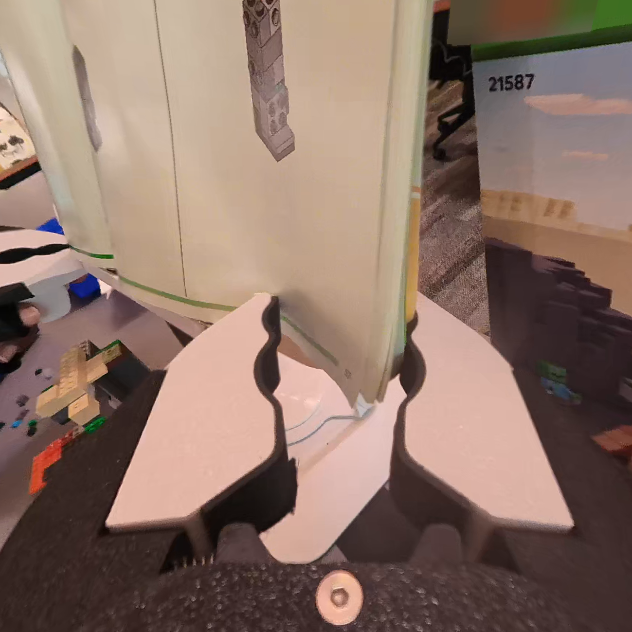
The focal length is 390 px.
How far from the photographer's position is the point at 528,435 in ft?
0.24

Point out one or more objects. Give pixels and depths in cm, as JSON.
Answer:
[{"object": "orange plate", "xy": [45, 462], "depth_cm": 42.1}, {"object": "Lego set box", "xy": [630, 260], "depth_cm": 9.8}]

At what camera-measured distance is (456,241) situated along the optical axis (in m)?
1.58

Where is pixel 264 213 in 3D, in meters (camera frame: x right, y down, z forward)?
(-0.016, -0.033, 0.129)

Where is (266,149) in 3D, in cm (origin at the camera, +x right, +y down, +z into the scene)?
(-1.4, -5.0, 11.9)

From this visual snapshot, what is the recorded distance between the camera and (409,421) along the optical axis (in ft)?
0.25

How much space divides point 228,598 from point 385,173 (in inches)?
3.37

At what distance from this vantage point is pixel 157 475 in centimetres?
7.0

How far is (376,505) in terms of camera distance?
256 millimetres

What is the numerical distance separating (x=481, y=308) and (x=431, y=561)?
4.359 ft

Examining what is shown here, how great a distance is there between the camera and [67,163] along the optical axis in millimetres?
212

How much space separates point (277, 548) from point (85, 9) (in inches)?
11.76

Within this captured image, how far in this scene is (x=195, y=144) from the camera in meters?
0.14

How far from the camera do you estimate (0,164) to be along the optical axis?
2629mm

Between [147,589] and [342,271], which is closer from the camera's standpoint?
[147,589]

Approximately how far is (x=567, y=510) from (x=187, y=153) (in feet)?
0.50
